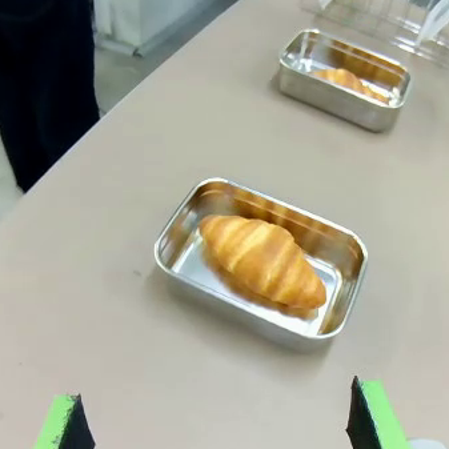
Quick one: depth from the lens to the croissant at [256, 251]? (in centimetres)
45.9

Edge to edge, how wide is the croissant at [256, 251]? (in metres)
0.069

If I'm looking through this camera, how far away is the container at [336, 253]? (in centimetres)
48.2

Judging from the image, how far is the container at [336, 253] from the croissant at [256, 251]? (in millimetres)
88

